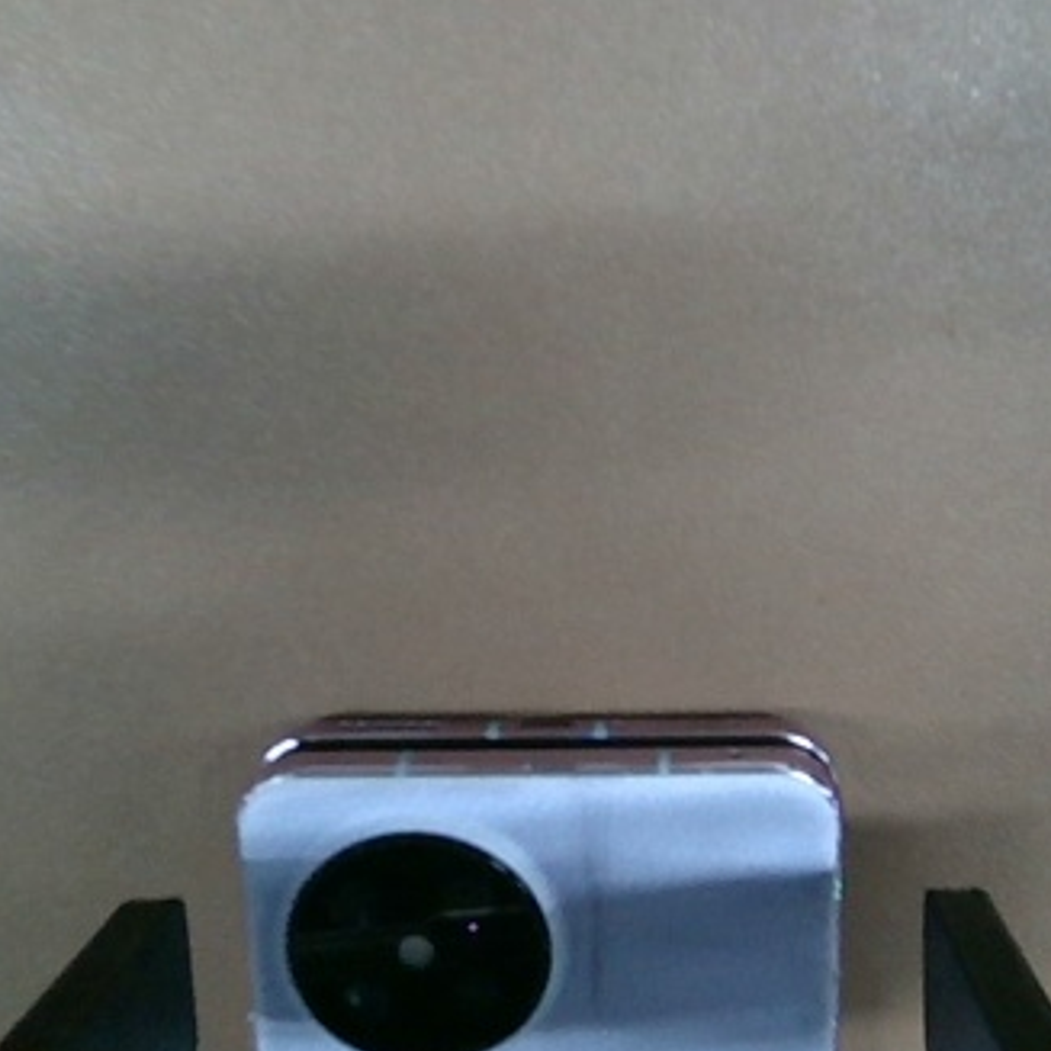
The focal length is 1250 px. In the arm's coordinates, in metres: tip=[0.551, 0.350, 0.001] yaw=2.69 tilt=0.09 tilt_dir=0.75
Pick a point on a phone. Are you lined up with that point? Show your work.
Phone: at (544, 969)
Going straight down, the gripper lands at: (558, 914)
Offset right in the image ≈ -0.001 m
Offset up in the image ≈ 0.002 m
Image right, in the arm's axes = (cos(yaw), sin(yaw)) = (cos(2.69), sin(2.69)) = (-0.900, 0.436)
Image up, in the arm's axes = (-sin(yaw), cos(yaw)) = (-0.436, -0.900)
Move = offset right · image right + offset up · image up = -0.001 · (-0.900, 0.436) + 0.002 · (-0.436, -0.900) = (0.000, -0.002) m
Target = tip + move = (0.551, 0.350) + (0.000, -0.002) = (0.551, 0.348) m
Distance to move = √(0.000² + (-0.002)²) = 0.002 m
Lined up (within 0.02 m)? 0.002 < 0.02, so yes
